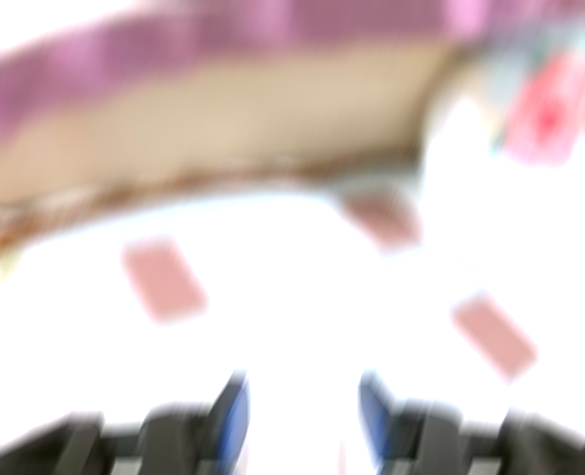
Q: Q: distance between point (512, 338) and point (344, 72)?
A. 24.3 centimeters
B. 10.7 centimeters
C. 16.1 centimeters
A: A.
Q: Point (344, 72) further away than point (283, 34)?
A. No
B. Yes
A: B.
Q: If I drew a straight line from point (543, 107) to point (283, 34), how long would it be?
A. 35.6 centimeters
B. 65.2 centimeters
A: A.
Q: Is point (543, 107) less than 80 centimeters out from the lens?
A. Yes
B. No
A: A.
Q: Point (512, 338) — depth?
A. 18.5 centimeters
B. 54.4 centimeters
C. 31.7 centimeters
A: C.
